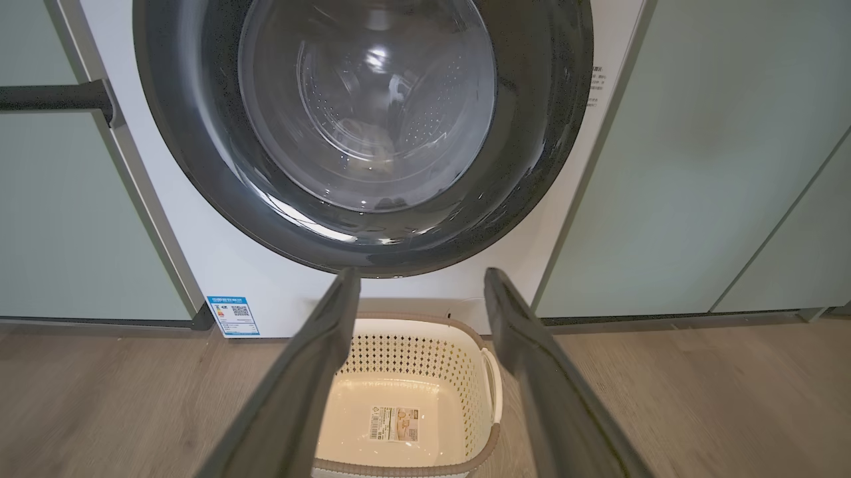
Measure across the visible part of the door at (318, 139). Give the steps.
True size ≈ 47.1 cm
Opposite edges: (164, 139), (575, 139)
Size in the image = 575 - 164 = 411 px
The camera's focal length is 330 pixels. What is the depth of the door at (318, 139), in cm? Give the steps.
Distance = focal length · true size / size in the image = 330 · 47.1 / 411 = 37.8 cm
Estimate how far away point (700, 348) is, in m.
0.728
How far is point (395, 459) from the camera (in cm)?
50.2
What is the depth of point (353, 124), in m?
0.430
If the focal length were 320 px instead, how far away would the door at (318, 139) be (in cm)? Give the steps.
Distance = focal length · true size / size in the image = 320 · 47.1 / 411 = 36.7 cm
